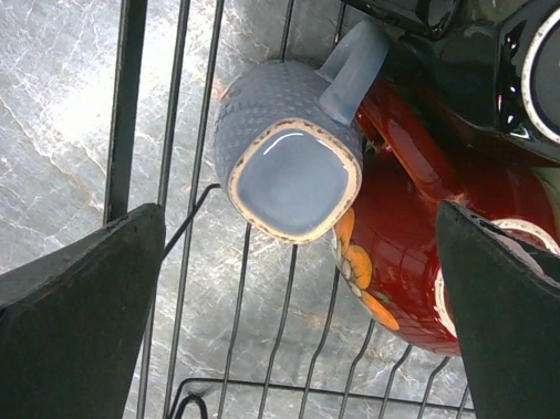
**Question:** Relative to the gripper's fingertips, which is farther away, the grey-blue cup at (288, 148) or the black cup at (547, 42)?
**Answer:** black cup

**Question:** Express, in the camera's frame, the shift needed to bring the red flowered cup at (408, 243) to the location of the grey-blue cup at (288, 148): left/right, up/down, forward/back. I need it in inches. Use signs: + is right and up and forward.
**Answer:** (-1.9, 1.5, -1.3)

